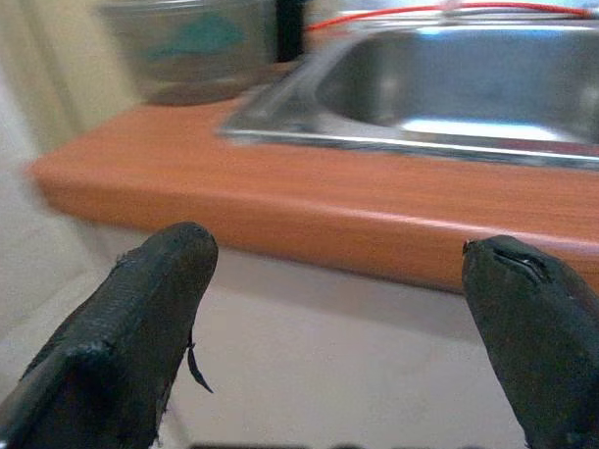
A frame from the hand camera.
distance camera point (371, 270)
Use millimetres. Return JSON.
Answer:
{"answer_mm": 203}
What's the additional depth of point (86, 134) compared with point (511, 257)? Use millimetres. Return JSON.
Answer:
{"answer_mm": 219}
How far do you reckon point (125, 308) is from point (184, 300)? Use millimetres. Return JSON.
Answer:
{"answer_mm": 19}
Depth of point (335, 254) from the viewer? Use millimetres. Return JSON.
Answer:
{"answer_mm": 205}
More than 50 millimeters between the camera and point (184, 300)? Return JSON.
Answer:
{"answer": true}
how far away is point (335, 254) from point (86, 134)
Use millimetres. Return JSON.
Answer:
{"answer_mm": 217}
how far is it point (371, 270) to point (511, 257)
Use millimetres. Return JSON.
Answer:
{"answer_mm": 125}
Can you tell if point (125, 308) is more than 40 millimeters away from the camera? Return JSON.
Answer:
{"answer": true}
